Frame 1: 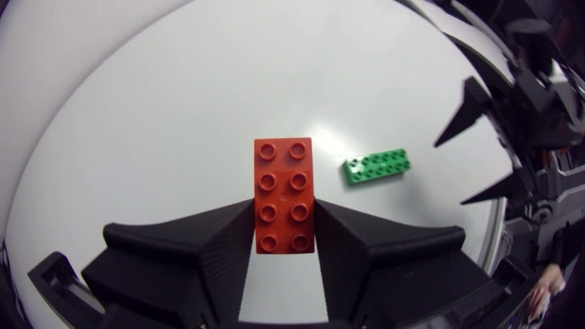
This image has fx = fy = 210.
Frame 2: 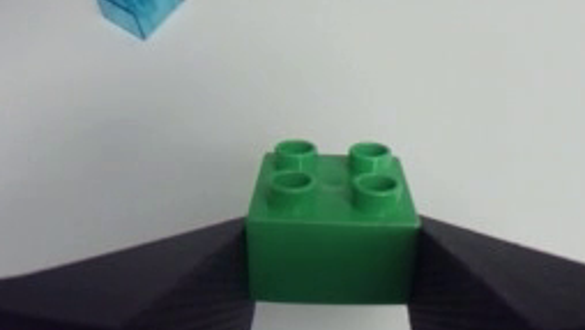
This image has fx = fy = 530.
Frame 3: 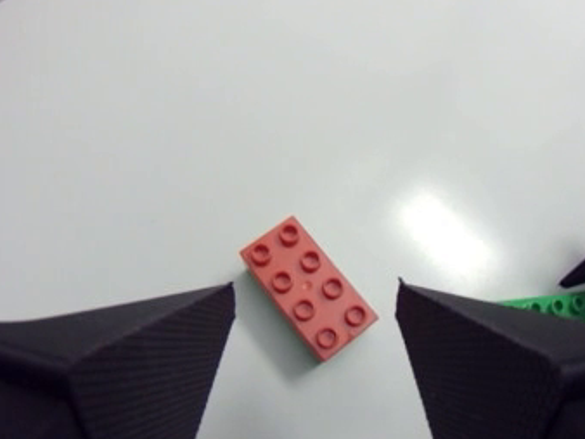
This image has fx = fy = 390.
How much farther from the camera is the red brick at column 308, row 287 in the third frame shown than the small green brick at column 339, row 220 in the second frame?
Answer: 75 millimeters.
